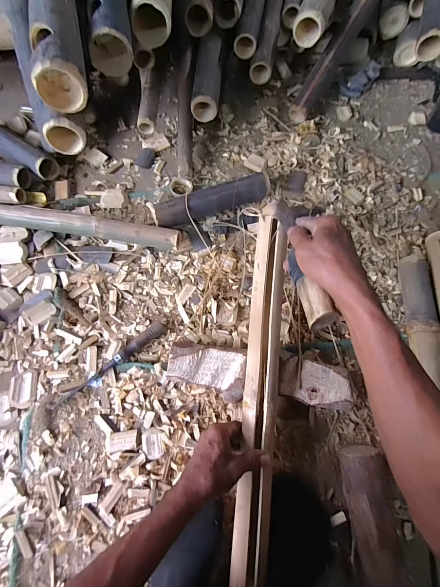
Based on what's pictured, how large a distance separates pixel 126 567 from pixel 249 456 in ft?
0.640

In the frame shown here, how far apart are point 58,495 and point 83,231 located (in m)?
0.486

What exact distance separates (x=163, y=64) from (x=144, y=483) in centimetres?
101.4

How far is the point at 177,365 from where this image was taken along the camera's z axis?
1.633 feet

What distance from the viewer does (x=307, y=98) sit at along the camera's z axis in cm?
70.8

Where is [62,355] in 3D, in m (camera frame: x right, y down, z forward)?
(-0.307, 0.120, 0.554)

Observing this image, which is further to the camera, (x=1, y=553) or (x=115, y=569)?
(x=1, y=553)

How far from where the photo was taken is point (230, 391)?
503 mm

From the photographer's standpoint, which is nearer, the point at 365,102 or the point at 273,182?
the point at 273,182

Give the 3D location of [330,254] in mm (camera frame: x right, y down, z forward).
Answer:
(126, -44, 327)

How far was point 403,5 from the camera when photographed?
74.3 centimetres

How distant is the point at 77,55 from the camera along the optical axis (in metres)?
0.390

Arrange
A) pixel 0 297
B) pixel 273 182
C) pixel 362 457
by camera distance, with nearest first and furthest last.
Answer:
1. pixel 362 457
2. pixel 0 297
3. pixel 273 182

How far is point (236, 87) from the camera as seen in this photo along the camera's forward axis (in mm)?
790

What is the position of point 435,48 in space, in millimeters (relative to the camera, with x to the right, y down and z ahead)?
(437, -497, 579)

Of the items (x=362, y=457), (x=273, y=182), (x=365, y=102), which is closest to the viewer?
(x=362, y=457)

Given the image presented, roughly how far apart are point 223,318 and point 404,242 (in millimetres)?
446

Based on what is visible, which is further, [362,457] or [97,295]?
[97,295]

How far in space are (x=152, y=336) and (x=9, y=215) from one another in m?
0.409

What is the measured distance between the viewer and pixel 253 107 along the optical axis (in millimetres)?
768

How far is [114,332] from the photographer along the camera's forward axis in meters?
0.567

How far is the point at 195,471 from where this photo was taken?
384mm

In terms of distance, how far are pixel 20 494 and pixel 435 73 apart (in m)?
1.358
